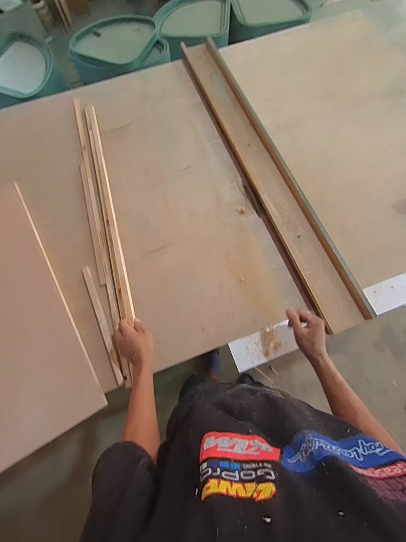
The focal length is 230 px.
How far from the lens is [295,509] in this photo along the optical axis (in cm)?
19.5

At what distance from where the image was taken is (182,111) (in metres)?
0.933

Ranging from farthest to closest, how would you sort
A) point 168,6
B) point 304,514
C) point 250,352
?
point 168,6
point 250,352
point 304,514

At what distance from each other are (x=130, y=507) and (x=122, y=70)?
2124 millimetres

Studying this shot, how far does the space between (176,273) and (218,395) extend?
14.30 inches

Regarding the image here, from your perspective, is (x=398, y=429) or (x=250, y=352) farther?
(x=398, y=429)

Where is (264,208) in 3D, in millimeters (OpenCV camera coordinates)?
(204, -210, 763)

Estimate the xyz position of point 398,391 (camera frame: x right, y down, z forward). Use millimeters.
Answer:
(1102, 679, 1285)

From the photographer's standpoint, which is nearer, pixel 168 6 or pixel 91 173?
pixel 91 173

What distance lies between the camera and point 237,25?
170.2 centimetres

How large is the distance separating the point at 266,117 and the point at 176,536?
1188 mm

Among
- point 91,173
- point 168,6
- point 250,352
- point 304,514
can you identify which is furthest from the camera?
point 168,6

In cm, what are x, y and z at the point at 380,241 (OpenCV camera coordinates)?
(57.5, -9.6, 74.2)

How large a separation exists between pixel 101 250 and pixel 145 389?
464 mm

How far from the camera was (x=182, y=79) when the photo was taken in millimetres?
979

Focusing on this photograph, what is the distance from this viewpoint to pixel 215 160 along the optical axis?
2.794 feet

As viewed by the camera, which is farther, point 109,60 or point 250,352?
point 109,60

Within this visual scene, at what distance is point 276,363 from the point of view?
4.516 feet

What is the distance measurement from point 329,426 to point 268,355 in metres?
0.317

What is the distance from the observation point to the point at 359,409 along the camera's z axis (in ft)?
1.456

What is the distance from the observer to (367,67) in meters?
0.916

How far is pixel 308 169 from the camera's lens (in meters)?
0.819

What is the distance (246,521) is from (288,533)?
0.104 feet
